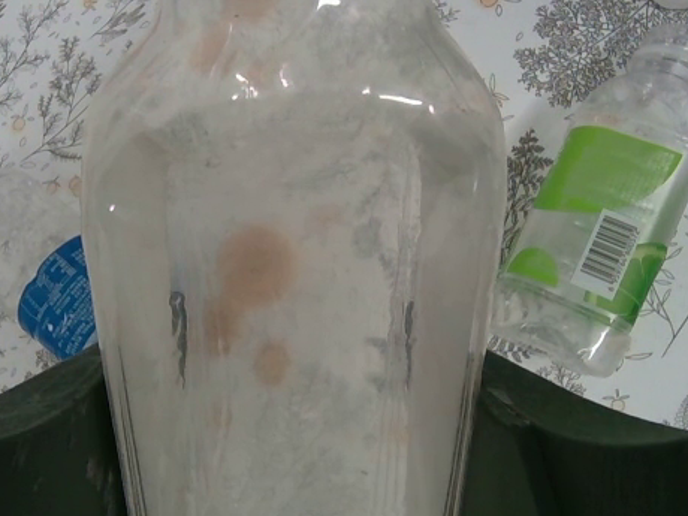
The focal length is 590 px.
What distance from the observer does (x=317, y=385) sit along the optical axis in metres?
0.08

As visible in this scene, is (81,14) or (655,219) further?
(81,14)

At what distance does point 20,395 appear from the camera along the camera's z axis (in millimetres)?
85

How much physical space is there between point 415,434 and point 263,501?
0.02 meters

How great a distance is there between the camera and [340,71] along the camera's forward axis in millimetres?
69

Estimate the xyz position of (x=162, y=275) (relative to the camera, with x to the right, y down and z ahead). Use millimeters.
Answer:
(-24, 2, 74)

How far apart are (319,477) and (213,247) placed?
0.120 ft

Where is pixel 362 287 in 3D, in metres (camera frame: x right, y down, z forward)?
(0.002, 0.004, 0.076)

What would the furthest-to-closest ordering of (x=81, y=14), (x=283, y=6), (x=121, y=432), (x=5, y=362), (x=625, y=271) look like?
(x=81, y=14), (x=5, y=362), (x=625, y=271), (x=121, y=432), (x=283, y=6)

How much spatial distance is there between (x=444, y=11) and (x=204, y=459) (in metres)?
0.31

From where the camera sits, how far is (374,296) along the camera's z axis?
77mm

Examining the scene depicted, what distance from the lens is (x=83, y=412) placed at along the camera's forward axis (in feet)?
0.26

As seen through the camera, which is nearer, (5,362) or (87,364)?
(87,364)

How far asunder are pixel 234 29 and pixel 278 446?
0.181 ft

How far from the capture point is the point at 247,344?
0.248 ft

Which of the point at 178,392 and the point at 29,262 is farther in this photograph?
the point at 29,262

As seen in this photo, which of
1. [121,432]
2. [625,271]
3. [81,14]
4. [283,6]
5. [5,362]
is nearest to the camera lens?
[283,6]

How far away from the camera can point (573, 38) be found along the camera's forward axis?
1.051 feet

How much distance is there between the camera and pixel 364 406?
8.2 centimetres

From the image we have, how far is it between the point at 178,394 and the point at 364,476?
0.03 m

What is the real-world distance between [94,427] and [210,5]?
0.06 metres

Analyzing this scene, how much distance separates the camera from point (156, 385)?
0.08 m

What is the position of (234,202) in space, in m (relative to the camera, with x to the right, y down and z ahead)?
(-0.013, -0.007, 0.070)
